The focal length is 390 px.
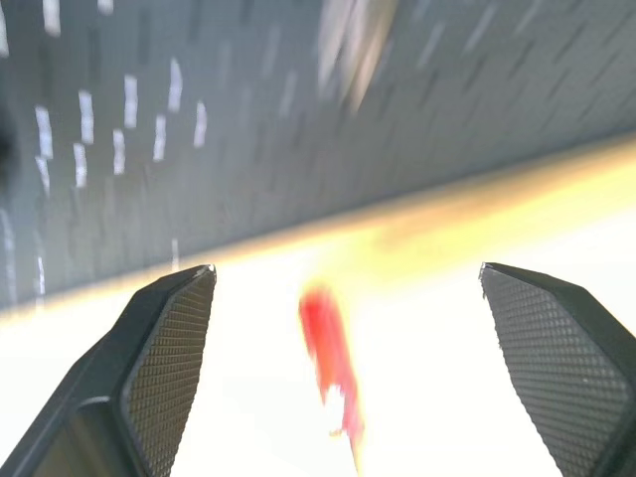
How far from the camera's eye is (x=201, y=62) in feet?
0.49

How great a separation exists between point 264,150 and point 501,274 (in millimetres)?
133

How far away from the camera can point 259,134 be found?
0.18 m

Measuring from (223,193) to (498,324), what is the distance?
0.16 meters

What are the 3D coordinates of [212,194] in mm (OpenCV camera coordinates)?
(-58, -25, 216)

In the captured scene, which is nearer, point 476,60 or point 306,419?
point 476,60

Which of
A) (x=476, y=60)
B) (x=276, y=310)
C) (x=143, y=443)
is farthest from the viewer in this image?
(x=276, y=310)

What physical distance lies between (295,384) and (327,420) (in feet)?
0.09

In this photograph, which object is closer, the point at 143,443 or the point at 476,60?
the point at 143,443

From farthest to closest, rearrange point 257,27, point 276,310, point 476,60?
1. point 276,310
2. point 476,60
3. point 257,27

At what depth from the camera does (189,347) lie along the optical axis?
0.08 meters

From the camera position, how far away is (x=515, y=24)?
6.35 inches

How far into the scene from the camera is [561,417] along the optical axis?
0.07 m

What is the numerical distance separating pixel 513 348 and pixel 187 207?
18.2 centimetres

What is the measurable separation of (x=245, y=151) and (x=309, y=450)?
6.44 inches

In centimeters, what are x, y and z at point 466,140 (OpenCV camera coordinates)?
(8.3, -5.6, 21.9)

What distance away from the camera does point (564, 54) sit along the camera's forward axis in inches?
7.10

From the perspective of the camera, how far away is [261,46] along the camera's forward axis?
14.7 cm

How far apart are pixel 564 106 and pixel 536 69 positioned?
42mm

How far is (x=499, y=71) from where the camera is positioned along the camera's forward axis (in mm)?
180

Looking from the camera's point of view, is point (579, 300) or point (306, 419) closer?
point (579, 300)

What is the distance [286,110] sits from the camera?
174mm

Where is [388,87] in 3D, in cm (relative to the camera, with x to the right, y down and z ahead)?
(3.1, -6.8, 17.5)
